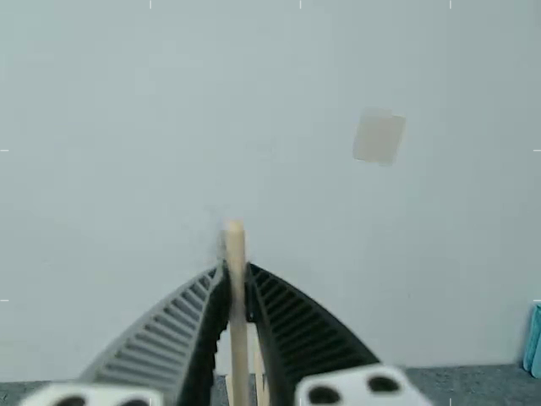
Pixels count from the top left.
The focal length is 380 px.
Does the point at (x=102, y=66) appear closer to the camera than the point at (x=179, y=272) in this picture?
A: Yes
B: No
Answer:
A: Yes
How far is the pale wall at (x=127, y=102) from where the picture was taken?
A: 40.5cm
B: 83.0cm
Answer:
A: 40.5cm
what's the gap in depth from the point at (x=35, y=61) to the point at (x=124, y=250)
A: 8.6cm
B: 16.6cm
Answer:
A: 8.6cm
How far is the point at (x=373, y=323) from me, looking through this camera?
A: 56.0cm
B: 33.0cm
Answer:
A: 56.0cm
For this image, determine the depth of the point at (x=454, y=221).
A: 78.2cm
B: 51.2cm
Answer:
B: 51.2cm
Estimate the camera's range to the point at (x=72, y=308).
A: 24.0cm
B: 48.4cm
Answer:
B: 48.4cm
